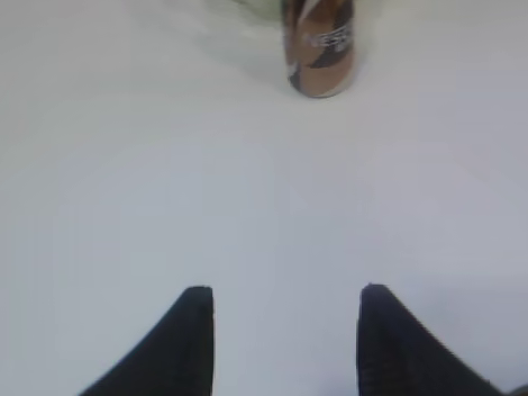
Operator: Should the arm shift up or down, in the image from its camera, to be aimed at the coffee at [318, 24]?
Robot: up
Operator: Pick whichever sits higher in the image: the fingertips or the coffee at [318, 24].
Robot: the coffee at [318, 24]
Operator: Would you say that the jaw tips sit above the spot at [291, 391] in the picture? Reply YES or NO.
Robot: YES
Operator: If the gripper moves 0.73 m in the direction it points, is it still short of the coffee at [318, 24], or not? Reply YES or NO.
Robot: NO
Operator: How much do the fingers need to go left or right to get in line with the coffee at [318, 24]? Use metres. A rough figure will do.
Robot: 0.03 to the right
